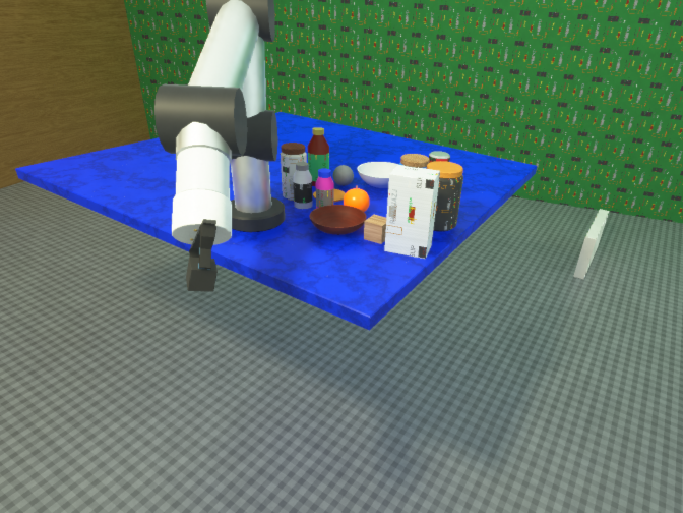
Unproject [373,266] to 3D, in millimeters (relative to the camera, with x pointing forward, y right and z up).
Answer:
(891, 65, -18)

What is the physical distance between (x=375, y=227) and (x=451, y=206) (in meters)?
0.183

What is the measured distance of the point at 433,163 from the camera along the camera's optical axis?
1011 millimetres

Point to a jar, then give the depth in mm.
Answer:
(447, 194), 980 mm

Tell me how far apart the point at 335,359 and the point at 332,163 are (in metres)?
0.908

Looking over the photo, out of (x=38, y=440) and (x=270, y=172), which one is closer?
(x=270, y=172)

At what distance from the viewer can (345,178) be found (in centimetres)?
123.9

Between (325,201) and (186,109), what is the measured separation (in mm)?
448

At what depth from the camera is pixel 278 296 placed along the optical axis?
239.6cm

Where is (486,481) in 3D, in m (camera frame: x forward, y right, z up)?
(1.459, 0.477, -0.738)

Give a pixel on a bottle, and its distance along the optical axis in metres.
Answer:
(324, 188), 1.072 metres

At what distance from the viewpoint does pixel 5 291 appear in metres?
2.431

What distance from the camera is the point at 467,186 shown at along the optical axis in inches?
50.84

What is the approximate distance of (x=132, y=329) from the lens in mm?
2167

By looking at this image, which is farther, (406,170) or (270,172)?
(270,172)

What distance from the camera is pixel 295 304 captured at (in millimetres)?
2333

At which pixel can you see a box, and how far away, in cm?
(411, 211), 88.1 cm

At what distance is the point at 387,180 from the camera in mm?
1214

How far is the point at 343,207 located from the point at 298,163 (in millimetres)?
152
